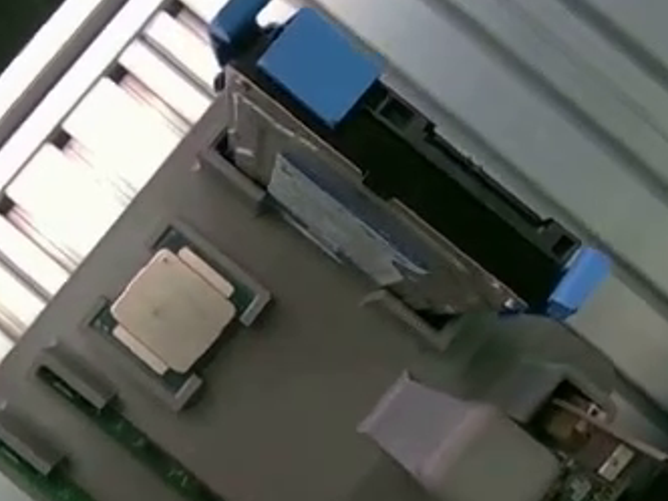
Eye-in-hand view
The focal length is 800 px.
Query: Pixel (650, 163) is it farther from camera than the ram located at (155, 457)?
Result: yes
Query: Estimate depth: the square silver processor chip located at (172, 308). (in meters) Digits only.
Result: 0.331
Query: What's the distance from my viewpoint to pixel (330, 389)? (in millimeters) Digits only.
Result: 350
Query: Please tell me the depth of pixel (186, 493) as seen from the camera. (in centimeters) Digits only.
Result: 31.7
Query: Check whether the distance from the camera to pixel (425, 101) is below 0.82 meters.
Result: yes
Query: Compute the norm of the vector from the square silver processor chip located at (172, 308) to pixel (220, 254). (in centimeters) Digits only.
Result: 3.1
